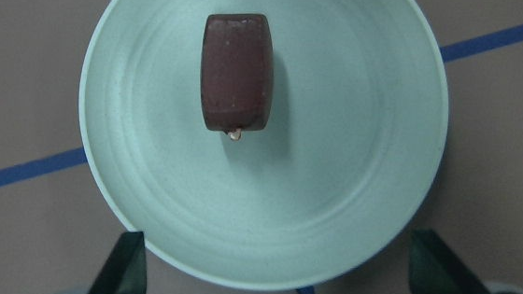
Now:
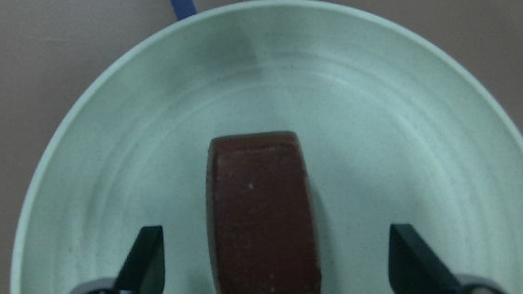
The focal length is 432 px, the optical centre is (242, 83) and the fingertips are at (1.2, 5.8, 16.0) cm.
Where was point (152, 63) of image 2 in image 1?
out of view
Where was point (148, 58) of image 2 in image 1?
out of view
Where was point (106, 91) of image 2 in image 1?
out of view
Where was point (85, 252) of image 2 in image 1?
[125, 86]
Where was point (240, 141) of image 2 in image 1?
[226, 16]
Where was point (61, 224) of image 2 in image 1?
[111, 66]
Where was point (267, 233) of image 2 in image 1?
[234, 72]
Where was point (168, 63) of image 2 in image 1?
out of view
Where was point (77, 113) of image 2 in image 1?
out of view
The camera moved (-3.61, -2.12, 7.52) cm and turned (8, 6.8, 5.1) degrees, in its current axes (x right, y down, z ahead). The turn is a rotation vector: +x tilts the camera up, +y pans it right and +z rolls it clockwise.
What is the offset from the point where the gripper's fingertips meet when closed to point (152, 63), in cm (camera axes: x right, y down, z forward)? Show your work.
Match in image 1: out of view, so can't triangulate
Estimated depth ≈ 17.6 cm
Right of the camera = (x - centre x) × depth / focal length = (152 - 242) × 17.6 / 432 = -3.7 cm
Down from the camera = (y - centre y) × depth / focal length = (63 - 83) × 17.6 / 432 = -0.8 cm
From the fingertips = (right, down, depth) - fingertips = (-3.7, -0.8, 17.6) - (1.2, 5.8, 16.0) = (-4.9, -6.6, 1.6) cm
Between the fingers? no
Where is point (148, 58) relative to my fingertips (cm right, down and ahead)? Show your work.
Match in image 1: out of view, so can't triangulate
Estimated depth ≈ 17.4 cm
Right of the camera = (x - centre x) × depth / focal length = (148 - 242) × 17.4 / 432 = -3.8 cm
Down from the camera = (y - centre y) × depth / focal length = (58 - 83) × 17.4 / 432 = -1.0 cm
From the fingertips = (right, down, depth) - fingertips = (-3.8, -1.0, 17.4) - (1.2, 5.8, 16.0) = (-5.0, -6.8, 1.4) cm
Between the fingers? no
